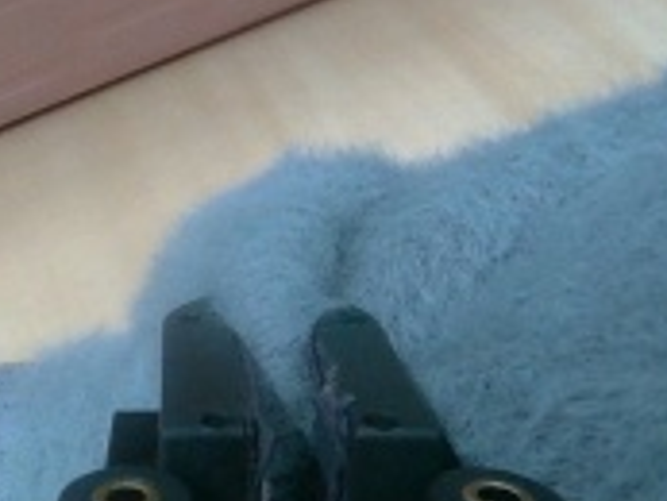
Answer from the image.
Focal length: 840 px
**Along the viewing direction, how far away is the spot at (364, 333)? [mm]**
97mm.

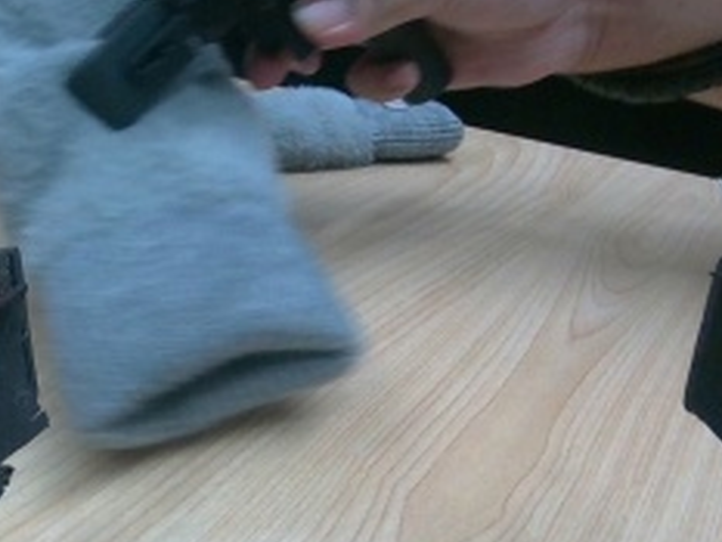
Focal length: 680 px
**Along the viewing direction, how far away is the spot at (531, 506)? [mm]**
181mm.

